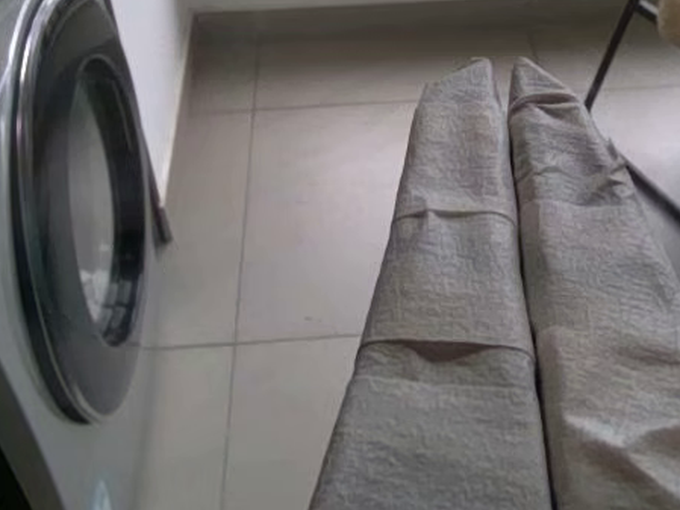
Give me the direct distance from the balcony floor seen at (324, 171) to the spot at (282, 129). Roughly is fine. Use a full sentence.
The vector from the balcony floor seen at (324, 171) to the spot at (282, 129) has a length of 15 cm.
how far away is the balcony floor seen at (324, 171) from the camera in this shot
Roughly is fine. Use a full sentence.
Looking through the camera, the balcony floor seen at (324, 171) is about 181 cm away.
Which is farther from the spot the photo was taken from, the spot at (258, 64) or the spot at (368, 205)? Use a full sentence.
Comparing the spot at (368, 205) and the spot at (258, 64), the more distant object is the spot at (258, 64).
If I'm looking through this camera, how far away is the spot at (282, 129)? Roughly is fine. Use a full sentence.
In this image, the depth of the spot at (282, 129) is roughly 190 cm.
Distance of the spot at (174, 85) from the lens? Roughly is fine. Use a full sentence.
The estimated depth of the spot at (174, 85) from the camera is 186 cm.
